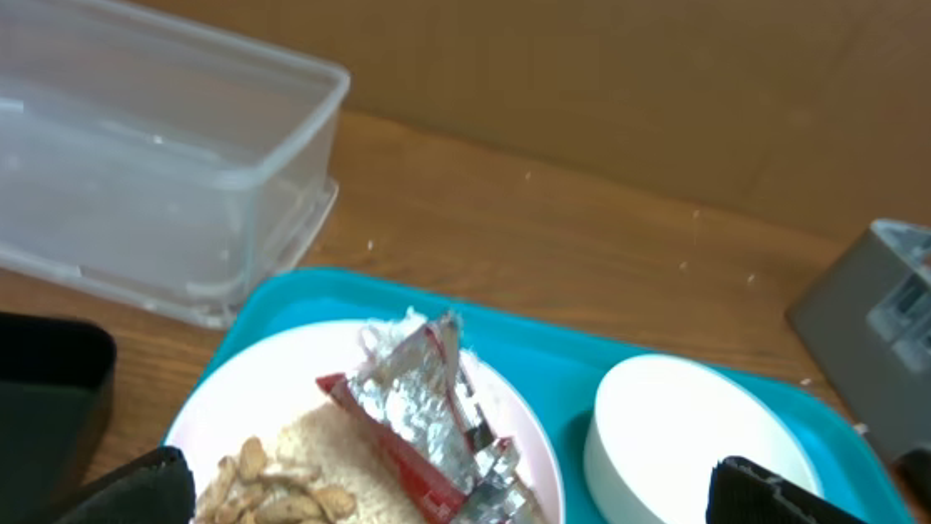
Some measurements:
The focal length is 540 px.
Would a move to the left bring the gripper in line with the round white plate at (259, 393)?
Yes.
How far must the arm move sideways so the gripper is aligned with the red-and-white wrapper, in millimetres?
20 mm left.
How much approach distance remains between the fingertips and the red-and-white wrapper, in millimetres?
128 mm.
Suppose you drive the end effector forward by 80 mm. Would you still come up short of the round white plate at (259, 393)?
Yes.
